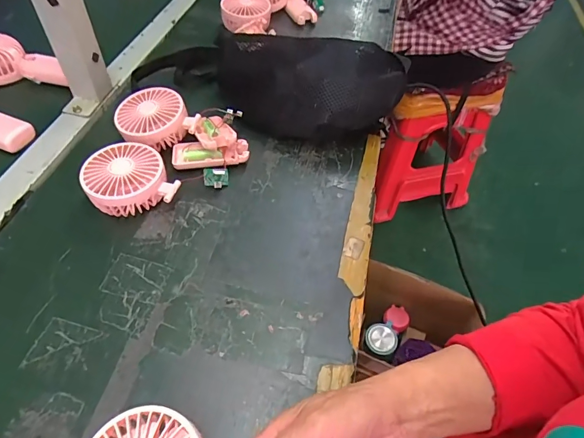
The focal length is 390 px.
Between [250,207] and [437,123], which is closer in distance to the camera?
[250,207]

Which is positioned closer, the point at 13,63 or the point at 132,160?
the point at 132,160

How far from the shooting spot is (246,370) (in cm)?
34.7

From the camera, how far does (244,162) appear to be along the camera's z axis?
0.497 meters

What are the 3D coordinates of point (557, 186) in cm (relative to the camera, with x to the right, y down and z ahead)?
(100.6, -12.5, 148.0)

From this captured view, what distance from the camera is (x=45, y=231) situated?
42.3 centimetres

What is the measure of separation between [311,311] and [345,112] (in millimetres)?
251

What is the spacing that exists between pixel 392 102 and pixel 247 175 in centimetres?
21.5

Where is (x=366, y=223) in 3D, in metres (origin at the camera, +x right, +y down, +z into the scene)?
(0.087, 0.005, 0.455)

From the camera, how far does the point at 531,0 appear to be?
81.8 cm

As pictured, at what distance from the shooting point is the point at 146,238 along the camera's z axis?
1.402 ft

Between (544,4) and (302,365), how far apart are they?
92.6cm

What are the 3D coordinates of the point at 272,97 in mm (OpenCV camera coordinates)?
(-25, -159, 510)

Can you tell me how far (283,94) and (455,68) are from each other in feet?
2.164

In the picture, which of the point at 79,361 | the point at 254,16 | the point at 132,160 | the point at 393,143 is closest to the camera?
the point at 79,361

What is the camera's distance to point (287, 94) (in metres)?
0.502

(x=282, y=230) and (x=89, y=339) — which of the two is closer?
(x=89, y=339)

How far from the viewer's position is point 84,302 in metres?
0.378

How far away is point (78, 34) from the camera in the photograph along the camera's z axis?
0.478 meters

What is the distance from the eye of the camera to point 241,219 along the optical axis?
1.477 ft

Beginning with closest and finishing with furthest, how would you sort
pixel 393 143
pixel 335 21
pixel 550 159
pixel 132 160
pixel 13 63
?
pixel 132 160 < pixel 13 63 < pixel 335 21 < pixel 393 143 < pixel 550 159

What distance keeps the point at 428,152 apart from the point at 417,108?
1.950 feet

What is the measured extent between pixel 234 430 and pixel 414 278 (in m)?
0.627
